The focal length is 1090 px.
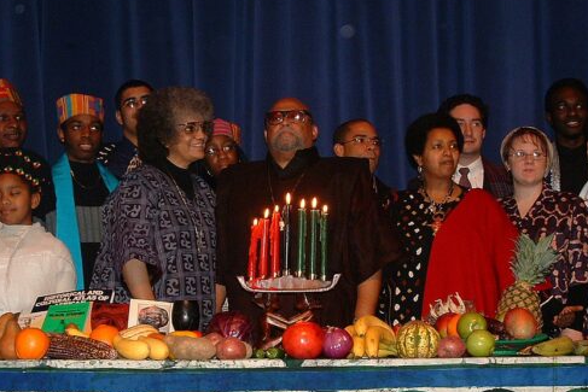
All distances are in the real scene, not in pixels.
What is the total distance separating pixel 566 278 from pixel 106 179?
219 cm

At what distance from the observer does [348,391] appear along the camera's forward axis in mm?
3138

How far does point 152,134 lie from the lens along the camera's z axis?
4.37 metres

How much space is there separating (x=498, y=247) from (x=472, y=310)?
2.35 feet

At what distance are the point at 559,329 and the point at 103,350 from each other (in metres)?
1.96

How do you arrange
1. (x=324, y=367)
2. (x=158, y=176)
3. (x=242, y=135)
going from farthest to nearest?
(x=242, y=135) > (x=158, y=176) > (x=324, y=367)

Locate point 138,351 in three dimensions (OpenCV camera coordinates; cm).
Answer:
(-46, 46, 320)

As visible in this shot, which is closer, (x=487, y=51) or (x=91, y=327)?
(x=91, y=327)

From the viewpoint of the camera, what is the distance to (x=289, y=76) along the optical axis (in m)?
6.38

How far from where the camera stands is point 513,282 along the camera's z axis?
416cm

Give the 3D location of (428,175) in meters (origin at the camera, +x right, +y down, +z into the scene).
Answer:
(0.57, -0.09, 4.61)

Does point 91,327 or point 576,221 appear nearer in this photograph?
point 91,327

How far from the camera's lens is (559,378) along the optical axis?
10.3 feet

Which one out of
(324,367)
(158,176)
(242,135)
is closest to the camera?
(324,367)

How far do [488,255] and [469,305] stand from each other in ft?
2.12

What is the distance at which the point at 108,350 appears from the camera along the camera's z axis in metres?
3.25

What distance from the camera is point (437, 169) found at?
14.8ft

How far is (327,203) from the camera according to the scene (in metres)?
4.32

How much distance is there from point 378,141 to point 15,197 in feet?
5.76

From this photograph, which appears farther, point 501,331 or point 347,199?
point 347,199

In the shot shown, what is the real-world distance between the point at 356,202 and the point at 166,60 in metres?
2.55

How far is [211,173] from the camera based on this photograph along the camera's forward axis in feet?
17.6

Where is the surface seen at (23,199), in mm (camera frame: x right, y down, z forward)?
(-1134, 15, 4578)
